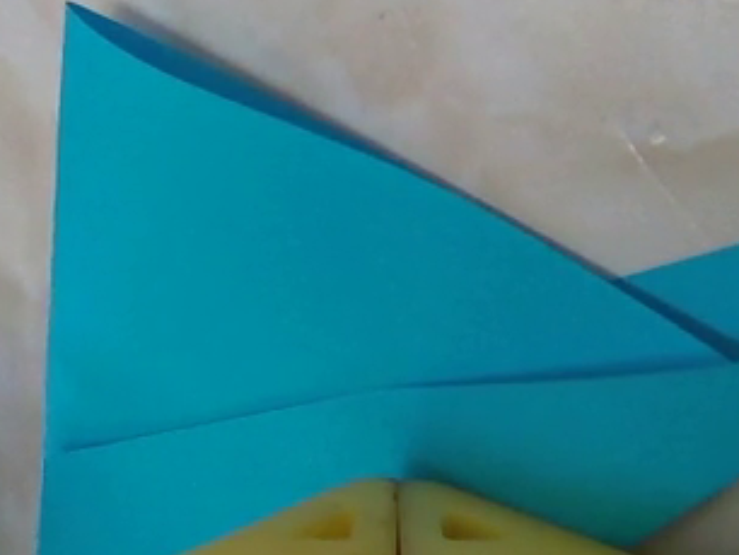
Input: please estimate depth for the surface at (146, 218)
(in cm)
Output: 11.5 centimetres
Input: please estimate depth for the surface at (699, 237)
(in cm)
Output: 7.0 centimetres
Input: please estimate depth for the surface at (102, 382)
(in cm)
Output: 13.0 centimetres
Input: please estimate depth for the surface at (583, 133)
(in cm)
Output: 7.4 centimetres
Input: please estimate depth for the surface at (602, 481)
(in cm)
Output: 8.0 centimetres
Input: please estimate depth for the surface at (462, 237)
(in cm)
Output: 8.4 centimetres
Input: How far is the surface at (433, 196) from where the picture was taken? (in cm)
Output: 8.5 centimetres
